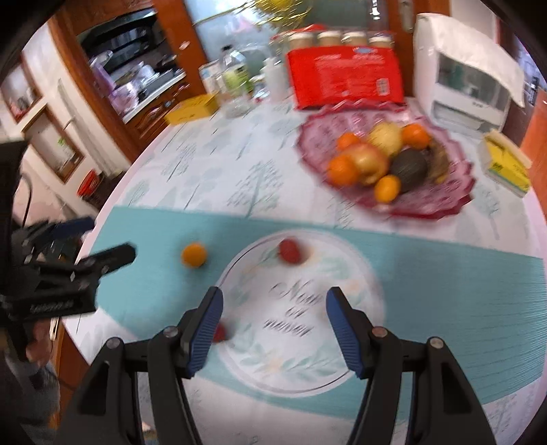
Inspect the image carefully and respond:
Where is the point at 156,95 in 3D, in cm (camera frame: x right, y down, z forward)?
(-89.4, -106.3, 113.0)

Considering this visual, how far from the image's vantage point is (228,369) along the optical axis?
0.203 m

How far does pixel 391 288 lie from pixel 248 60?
2.194 ft

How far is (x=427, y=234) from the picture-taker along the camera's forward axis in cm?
23.1

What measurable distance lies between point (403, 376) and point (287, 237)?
230 millimetres

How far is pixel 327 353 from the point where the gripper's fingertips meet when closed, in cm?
12.3

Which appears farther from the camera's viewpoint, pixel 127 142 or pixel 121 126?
pixel 127 142

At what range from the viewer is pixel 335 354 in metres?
0.191

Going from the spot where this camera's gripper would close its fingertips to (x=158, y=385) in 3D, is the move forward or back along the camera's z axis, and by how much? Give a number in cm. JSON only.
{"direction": "back", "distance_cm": 8.4}

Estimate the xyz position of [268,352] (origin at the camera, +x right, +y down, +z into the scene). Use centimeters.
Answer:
(-0.6, 13.0, 20.6)

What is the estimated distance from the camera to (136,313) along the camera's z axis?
262 millimetres

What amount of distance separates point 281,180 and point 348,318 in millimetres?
279

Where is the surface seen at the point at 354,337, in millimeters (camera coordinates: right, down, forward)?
(32, 41, 73)

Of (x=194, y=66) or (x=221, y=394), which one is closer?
(x=221, y=394)

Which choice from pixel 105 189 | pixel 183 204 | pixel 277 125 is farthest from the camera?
pixel 105 189

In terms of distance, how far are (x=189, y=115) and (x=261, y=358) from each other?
678 mm

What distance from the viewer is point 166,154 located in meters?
0.483

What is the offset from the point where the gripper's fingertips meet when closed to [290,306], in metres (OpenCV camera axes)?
(0.018, 0.045, 0.100)

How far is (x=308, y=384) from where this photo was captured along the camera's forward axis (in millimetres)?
179

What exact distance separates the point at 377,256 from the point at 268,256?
0.458 ft

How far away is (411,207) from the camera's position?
0.226 m

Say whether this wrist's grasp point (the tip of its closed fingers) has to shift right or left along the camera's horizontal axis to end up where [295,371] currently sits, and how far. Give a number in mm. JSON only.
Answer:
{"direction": "right", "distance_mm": 21}

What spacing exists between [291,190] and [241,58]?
0.495 m

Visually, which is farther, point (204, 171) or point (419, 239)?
point (204, 171)

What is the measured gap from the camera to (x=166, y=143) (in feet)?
1.723

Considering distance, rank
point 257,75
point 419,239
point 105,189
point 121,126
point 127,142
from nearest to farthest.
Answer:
point 419,239 → point 257,75 → point 121,126 → point 127,142 → point 105,189

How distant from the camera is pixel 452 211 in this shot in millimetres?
166
